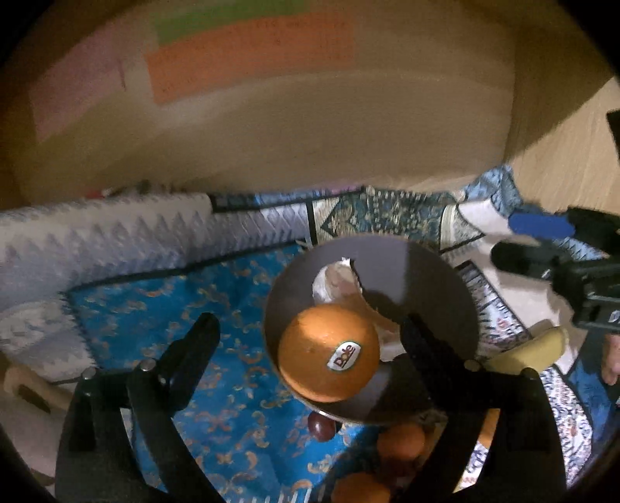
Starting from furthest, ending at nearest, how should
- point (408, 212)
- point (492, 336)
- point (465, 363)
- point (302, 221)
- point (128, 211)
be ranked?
point (408, 212) > point (302, 221) > point (492, 336) > point (128, 211) > point (465, 363)

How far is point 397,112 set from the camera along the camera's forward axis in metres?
0.234

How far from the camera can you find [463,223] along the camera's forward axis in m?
0.305

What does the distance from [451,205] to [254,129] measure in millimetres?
298

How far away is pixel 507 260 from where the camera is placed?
100 millimetres

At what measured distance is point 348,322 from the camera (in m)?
0.134

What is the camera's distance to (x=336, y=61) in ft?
0.600

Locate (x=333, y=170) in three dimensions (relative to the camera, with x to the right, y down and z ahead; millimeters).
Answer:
(28, -93, 267)

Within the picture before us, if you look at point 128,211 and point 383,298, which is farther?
point 383,298

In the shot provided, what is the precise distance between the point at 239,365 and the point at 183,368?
0.122 metres

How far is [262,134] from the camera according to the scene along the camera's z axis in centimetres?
22.0

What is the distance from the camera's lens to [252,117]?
8.05 inches

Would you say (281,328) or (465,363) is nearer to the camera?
(465,363)

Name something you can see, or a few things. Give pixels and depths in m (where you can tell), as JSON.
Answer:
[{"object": "dark red fruit", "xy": [321, 426], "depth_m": 0.129}, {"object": "patterned cloth", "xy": [217, 406], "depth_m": 0.151}, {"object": "dark plate", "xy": [438, 279], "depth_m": 0.215}, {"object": "banana", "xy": [531, 350]}]

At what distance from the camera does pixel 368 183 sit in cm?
29.0

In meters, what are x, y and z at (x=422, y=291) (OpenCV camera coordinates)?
(0.111, 0.042, 0.213)

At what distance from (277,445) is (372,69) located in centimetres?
35.4

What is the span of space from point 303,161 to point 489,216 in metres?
0.309
